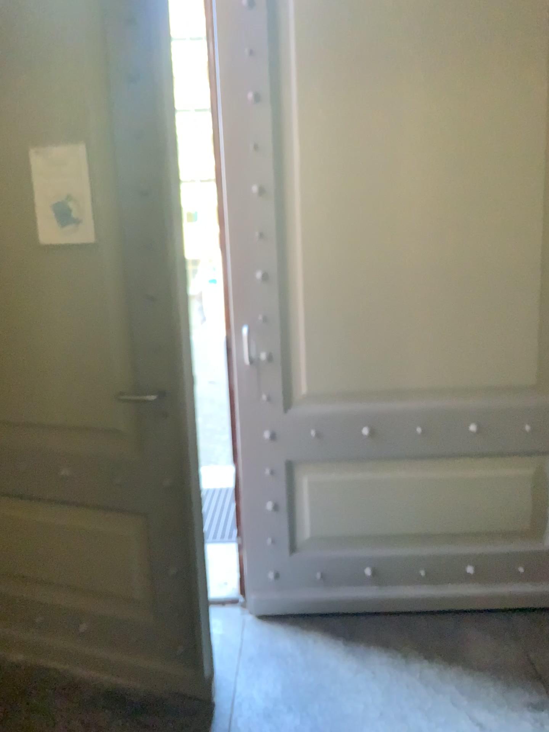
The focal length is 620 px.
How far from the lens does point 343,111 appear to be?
7.03 ft

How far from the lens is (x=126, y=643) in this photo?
2.16 metres

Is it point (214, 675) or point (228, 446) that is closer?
point (214, 675)

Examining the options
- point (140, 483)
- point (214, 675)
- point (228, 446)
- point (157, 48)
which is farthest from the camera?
point (228, 446)

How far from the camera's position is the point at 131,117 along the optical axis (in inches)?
69.3

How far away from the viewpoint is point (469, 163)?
2.16 metres

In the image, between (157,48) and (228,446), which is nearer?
(157,48)

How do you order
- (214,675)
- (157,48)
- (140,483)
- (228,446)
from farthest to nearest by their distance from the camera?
(228,446), (214,675), (140,483), (157,48)

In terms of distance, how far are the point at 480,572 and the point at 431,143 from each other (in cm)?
165

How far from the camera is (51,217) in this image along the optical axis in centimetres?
194

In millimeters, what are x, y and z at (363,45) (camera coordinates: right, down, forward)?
(305, -1058, 2096)

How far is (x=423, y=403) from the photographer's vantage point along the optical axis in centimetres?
234

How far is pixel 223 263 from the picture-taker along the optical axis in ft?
7.34

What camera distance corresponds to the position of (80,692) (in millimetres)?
2117

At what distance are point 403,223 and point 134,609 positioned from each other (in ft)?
5.41

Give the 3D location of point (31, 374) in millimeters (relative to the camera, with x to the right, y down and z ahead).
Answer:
(-823, 57, 2105)

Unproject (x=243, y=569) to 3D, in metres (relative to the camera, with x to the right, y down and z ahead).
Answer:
(-0.12, 0.87, 2.54)

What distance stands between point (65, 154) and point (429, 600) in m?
2.09

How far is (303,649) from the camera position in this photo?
89.4 inches

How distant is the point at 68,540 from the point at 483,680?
1498 millimetres

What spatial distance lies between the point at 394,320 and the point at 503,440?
0.63 metres

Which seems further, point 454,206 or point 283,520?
point 283,520

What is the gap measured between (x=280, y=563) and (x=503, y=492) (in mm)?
921
